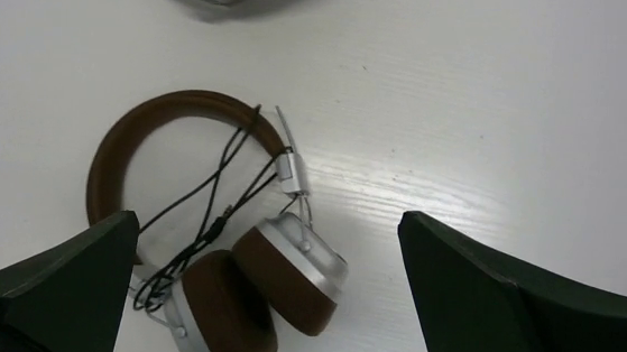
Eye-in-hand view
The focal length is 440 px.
Ignoring left-right and up-down, how far ahead of the fingers along the gripper's pointing direction is the dark brown headband located at (157, 112)?
a) 15.4 cm
b) 29.1 cm
a)

How far is the dark brown headband located at (157, 112) laterally from where the fingertips are?
a) left: 8.1 cm
b) right: 8.1 cm
a)

